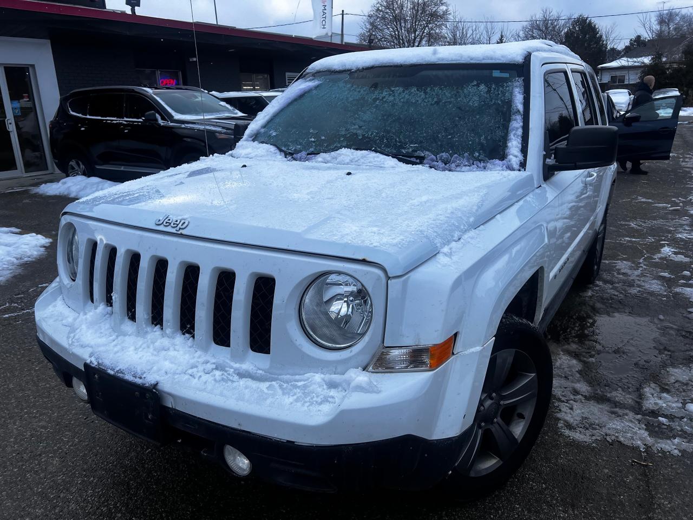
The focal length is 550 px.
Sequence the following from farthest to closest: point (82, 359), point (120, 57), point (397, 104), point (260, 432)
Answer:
point (120, 57), point (397, 104), point (82, 359), point (260, 432)

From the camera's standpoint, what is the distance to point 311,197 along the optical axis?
223cm

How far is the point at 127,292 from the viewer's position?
7.10 ft

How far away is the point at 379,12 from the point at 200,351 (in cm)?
4005

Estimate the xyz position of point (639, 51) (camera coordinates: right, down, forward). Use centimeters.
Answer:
(3188, -2274, 6016)

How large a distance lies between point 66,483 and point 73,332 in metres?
0.76

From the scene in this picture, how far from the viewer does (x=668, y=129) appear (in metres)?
9.24

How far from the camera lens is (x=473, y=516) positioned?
2.23 metres

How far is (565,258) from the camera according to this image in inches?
123

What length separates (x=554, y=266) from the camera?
280cm

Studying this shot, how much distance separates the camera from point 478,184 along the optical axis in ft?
7.76

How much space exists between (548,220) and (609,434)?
1.13m

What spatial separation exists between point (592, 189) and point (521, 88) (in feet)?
4.47

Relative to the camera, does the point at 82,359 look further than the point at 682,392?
No

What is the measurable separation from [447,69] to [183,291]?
194 centimetres

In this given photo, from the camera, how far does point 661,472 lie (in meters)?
2.48

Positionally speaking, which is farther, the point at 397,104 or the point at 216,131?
the point at 216,131

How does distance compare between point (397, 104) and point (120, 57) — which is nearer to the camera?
point (397, 104)

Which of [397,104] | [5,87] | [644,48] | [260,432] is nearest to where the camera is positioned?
[260,432]

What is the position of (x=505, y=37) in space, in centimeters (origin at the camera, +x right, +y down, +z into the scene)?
(1431, -1999, 4956)

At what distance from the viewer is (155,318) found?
209cm

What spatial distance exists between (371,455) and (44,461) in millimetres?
1798

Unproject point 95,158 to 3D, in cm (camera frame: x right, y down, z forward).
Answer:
(-427, -172, 941)
